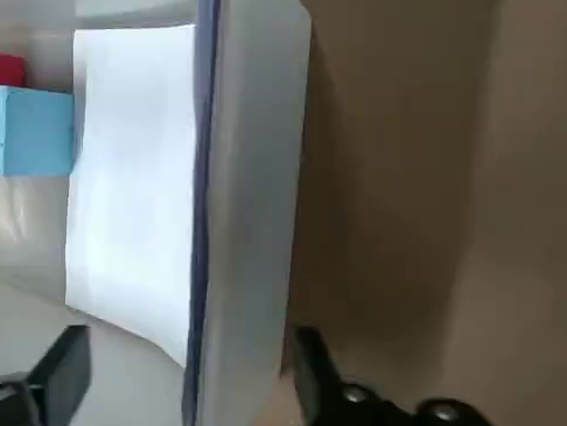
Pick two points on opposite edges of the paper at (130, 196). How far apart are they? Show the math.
Real size ≈ 21.1 cm
Edges: (125, 328), (137, 30)
Apparent size = √((137 - 125)² + (328 - 30)²) = 298 px
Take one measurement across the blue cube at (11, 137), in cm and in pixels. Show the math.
Real size ≈ 5.8 cm
Edges: (10, 175), (14, 87)
Apparent size = √((14 - 10)² + (175 - 87)²) = 88 px
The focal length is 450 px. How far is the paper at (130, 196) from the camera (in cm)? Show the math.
Depth = focal length · real size / apparent size = 450 · 21.1 / 298 = 31.9 cm
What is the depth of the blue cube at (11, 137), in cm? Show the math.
Depth = focal length · real size / apparent size = 450 · 5.8 / 88 = 29.7 cm
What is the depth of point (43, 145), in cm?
32.0
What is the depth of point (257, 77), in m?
0.187
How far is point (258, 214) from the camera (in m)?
0.205
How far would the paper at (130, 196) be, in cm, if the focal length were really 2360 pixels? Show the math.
Depth = focal length · real size / apparent size = 2360 · 21.1 / 298 = 167.1 cm
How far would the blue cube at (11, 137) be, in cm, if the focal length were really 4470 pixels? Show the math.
Depth = focal length · real size / apparent size = 4470 · 5.8 / 88 = 294.6 cm
